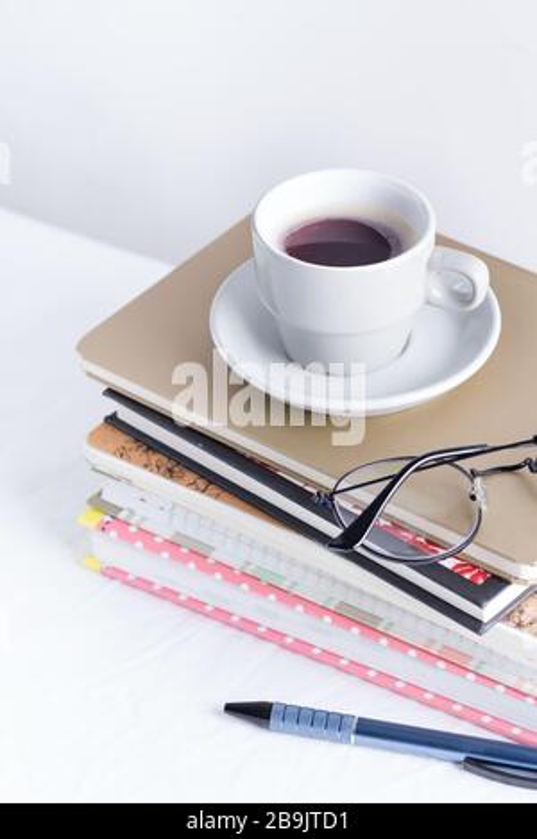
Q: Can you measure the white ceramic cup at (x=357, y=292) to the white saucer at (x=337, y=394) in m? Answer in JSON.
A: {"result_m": 0.059}
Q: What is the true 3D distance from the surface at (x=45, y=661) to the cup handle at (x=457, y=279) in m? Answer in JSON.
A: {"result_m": 0.278}
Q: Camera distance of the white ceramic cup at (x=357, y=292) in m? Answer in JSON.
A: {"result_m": 0.930}
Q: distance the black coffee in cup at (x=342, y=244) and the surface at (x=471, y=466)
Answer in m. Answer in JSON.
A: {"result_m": 0.126}
